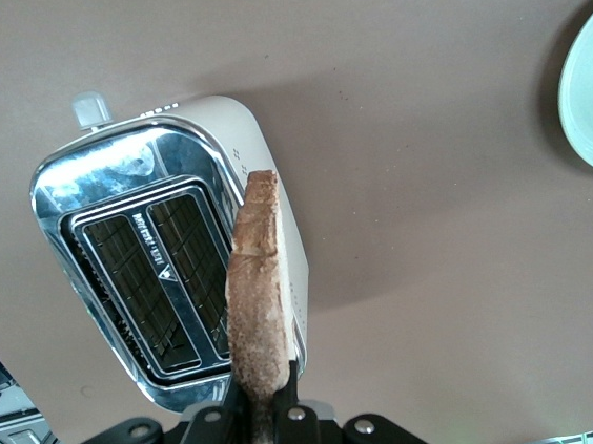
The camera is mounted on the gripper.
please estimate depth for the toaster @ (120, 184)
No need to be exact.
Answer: About 274 millimetres.
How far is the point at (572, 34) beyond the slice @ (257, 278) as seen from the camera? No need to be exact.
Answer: About 275 millimetres.
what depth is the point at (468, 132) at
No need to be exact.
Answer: About 437 millimetres.
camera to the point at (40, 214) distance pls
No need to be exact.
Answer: About 287 millimetres.
